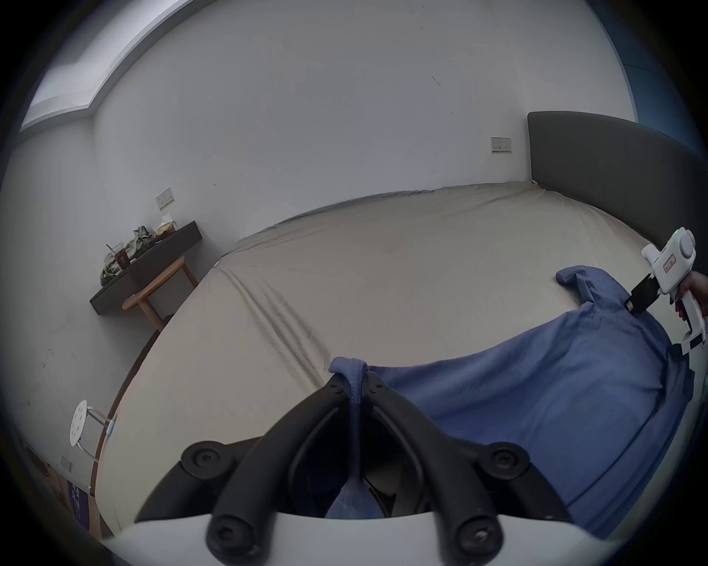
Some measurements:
How far off is the spot at pixel x=242, y=233 from whoever took this picture? Use a full sentence.
The depth of the spot at pixel x=242, y=233 is 116 cm.
For this image, determine the depth of the spot at pixel x=520, y=304. Use a full sentence.
From the viewpoint of this photo, the spot at pixel x=520, y=304 is 30 cm away.
If I'm looking through this camera, how far away is the spot at pixel x=252, y=240? Use a full sentence.
The spot at pixel x=252, y=240 lies at roughly 105 cm from the camera.
